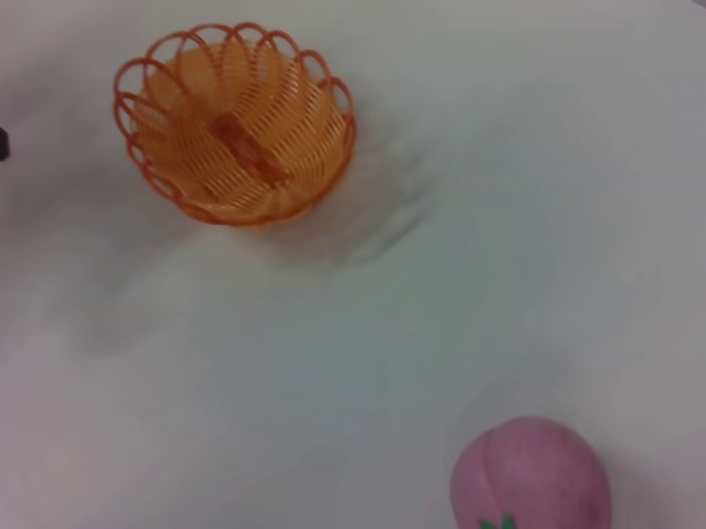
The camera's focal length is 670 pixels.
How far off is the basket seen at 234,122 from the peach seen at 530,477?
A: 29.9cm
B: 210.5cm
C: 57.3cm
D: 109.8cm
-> A: 29.9cm
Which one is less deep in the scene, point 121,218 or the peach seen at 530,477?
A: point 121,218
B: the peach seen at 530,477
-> B: the peach seen at 530,477
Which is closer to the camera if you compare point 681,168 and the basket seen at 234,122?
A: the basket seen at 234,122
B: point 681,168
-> B: point 681,168
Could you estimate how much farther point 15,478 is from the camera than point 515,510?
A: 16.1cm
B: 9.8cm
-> B: 9.8cm
